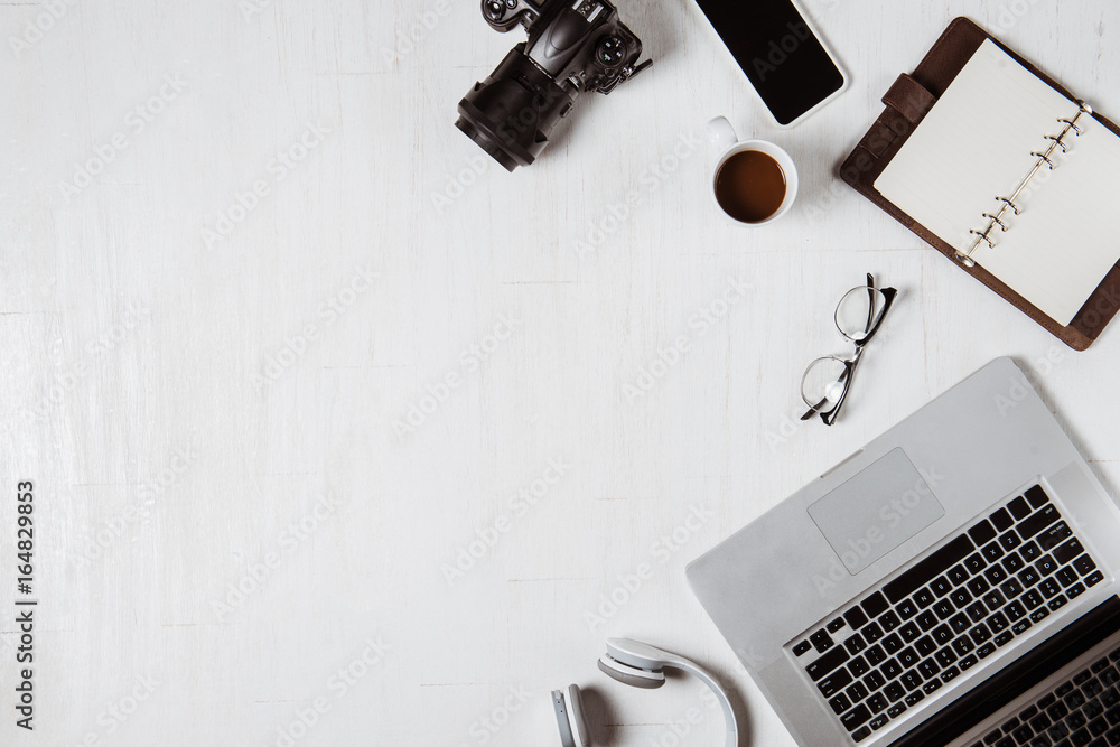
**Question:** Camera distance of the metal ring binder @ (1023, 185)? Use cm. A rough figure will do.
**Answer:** About 70 cm from the camera.

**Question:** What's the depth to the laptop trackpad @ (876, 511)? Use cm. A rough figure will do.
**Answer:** Around 71 cm.

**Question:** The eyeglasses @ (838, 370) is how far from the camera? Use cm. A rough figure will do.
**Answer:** The eyeglasses @ (838, 370) sits about 73 cm away.

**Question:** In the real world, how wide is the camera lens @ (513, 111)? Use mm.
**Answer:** That'd be about 75 mm.

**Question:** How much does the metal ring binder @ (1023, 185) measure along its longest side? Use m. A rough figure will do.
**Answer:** My estimate is 0.18 m.

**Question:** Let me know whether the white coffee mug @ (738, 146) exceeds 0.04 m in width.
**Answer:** yep

